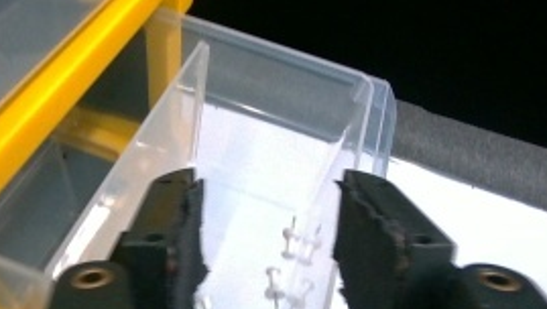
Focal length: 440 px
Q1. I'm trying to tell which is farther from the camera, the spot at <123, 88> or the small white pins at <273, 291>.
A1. small white pins at <273, 291>

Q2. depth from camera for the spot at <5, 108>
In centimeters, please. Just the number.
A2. 11.0

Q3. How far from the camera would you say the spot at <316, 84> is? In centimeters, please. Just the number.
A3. 18.3

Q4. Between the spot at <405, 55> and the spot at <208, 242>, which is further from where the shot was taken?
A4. spot at <405, 55>

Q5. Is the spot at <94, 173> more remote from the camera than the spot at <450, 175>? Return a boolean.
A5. False

